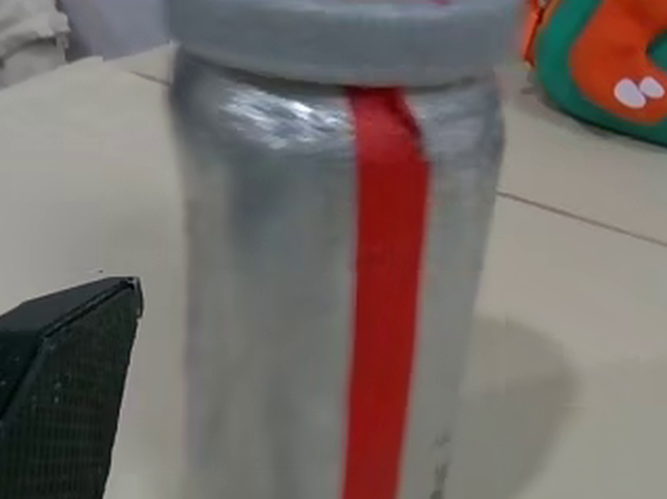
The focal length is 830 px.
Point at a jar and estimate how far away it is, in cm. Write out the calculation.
Pixel: (340, 305)
Opposite edges: (187, 276), (479, 276)
Apparent size = 479 - 187 = 292 px
Actual size ≈ 4.4 cm
Distance from the camera = focal length · actual size / apparent size = 830 · 4.4 / 292 = 12.5 cm
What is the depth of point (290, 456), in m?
0.130
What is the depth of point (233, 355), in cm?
12.6
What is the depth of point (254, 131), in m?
0.107
